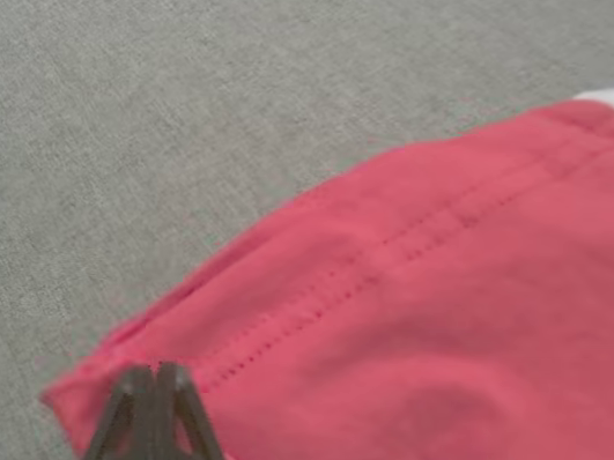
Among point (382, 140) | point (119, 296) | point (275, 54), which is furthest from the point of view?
point (275, 54)

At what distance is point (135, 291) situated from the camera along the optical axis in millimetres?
167

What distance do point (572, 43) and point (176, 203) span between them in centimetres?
14.8

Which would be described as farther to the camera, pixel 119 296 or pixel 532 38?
pixel 532 38

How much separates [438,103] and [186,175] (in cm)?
8.5

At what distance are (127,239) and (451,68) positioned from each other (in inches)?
4.94

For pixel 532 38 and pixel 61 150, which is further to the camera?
pixel 532 38

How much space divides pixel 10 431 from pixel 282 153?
123 mm

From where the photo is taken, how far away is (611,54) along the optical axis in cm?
23.4

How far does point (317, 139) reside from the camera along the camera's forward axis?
203 millimetres

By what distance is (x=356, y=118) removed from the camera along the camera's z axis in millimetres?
209

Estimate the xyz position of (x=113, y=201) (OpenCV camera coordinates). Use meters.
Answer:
(-0.064, -0.011, 0.188)

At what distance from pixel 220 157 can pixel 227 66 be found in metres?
0.046

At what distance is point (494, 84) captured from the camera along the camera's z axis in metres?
0.221

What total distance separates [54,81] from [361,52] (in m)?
0.117

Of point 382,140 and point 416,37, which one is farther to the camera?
point 416,37

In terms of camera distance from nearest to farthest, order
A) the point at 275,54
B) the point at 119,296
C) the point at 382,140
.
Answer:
the point at 119,296 < the point at 382,140 < the point at 275,54

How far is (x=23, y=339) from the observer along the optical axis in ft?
0.523

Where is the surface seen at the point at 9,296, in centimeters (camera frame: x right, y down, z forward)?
(-9.4, 1.9, 16.8)

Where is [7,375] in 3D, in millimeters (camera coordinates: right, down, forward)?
(-88, 42, 153)

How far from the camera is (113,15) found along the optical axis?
25.0 centimetres

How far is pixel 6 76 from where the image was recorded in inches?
9.06

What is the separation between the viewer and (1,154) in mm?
204
